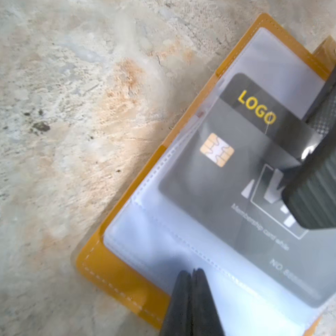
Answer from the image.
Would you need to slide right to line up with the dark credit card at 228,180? Yes.
